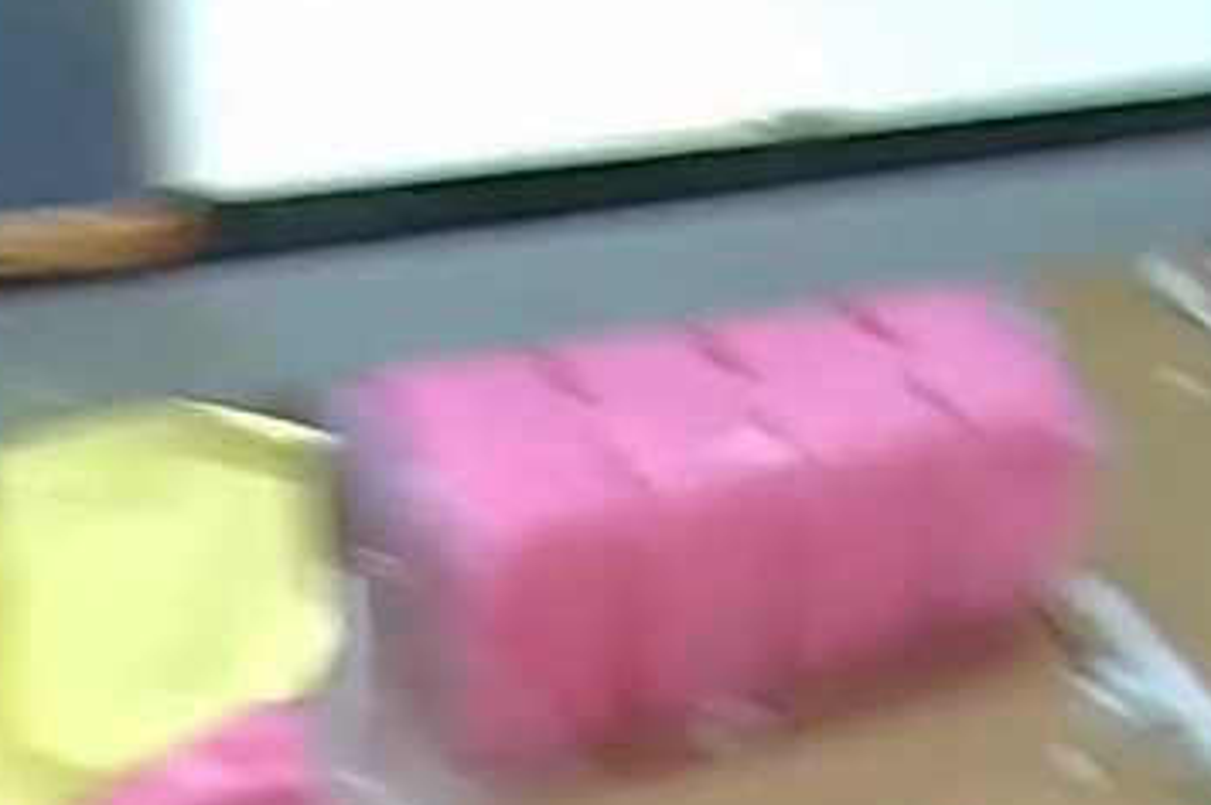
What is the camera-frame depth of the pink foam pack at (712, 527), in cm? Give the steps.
Edge pixels: (353, 542), (1096, 430)
Real span across the line of sight: about 35.0 cm
Span in the image = sqrt((1096 - 353)^2 + (542 - 430)^2) = 751 px
Focal length: about 1970 px
Depth = focal length * real span / span in the image = 1970 * 35.0 / 751 = 91.8 cm
